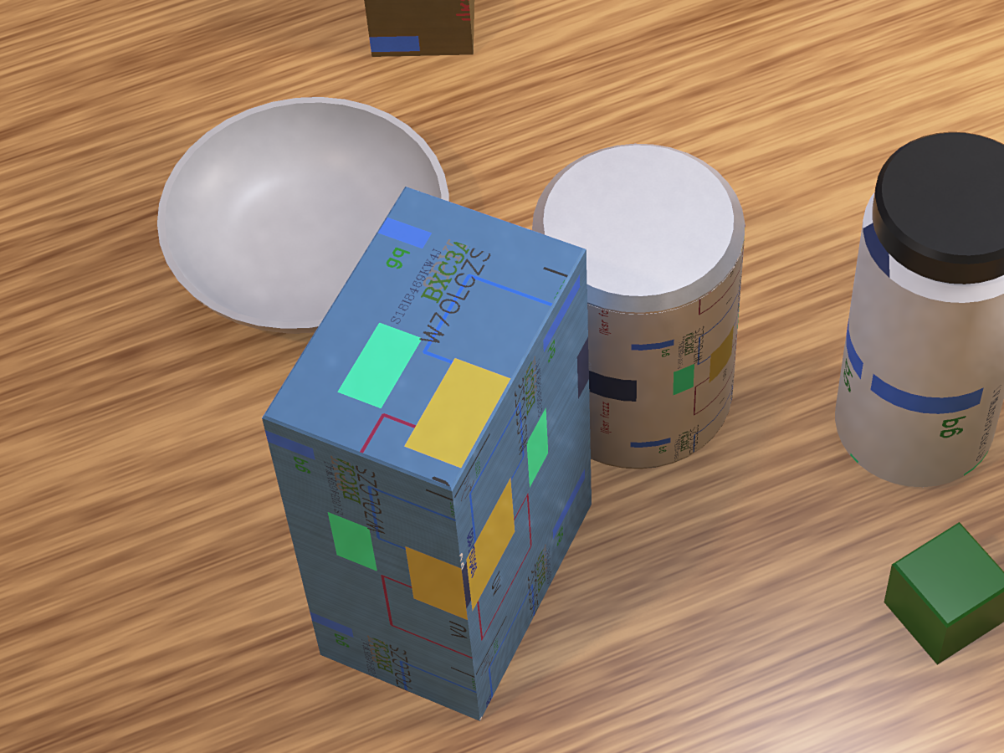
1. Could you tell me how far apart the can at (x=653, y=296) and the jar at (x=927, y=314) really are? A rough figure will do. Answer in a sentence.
It comes to 4 inches.
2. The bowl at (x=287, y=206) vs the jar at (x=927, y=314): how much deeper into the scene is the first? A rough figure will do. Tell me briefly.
Roughly 7 inches farther from the camera.
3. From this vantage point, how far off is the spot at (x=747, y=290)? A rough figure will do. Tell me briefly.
Estimated at 35 inches.
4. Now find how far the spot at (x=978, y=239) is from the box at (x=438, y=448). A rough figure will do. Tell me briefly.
Roughly 8 inches.
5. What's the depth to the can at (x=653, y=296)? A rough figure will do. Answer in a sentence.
I'd estimate 30 inches.
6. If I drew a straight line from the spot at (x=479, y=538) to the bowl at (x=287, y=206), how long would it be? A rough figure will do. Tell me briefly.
Looks like 10 inches.
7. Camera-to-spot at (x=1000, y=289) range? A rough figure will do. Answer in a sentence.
It's 29 inches away.
